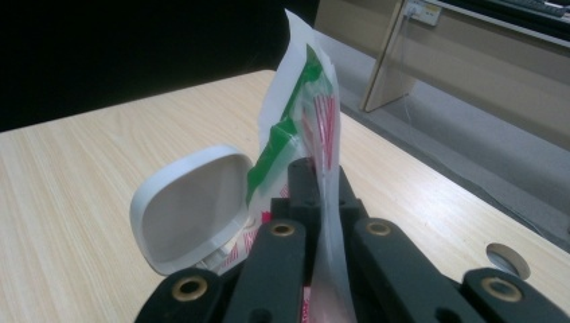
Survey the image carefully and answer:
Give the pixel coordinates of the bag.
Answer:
[303, 121]

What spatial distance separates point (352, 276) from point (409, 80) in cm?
225.9

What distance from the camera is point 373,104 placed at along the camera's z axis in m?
1.88

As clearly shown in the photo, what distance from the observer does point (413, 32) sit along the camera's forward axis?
1.55m

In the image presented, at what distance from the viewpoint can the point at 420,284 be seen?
0.05 metres

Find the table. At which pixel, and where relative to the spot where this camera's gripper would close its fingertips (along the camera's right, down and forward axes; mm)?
(101, 176), offset (-236, 13, 249)

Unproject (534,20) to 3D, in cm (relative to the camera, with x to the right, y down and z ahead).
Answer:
(98.5, -55.4, 114.7)

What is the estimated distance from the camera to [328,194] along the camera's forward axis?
8.5 cm

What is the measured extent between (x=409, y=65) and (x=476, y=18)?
0.39 meters

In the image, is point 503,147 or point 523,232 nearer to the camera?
point 523,232

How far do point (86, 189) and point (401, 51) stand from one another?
1710 millimetres

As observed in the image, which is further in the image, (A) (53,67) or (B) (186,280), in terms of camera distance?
(A) (53,67)

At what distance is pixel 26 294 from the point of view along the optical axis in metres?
0.25

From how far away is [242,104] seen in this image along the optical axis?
0.53 meters

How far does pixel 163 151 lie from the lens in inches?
16.14

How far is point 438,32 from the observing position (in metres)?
1.46

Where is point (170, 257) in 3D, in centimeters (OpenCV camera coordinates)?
(-6.7, 5.6, 17.1)

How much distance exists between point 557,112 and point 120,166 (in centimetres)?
168.3
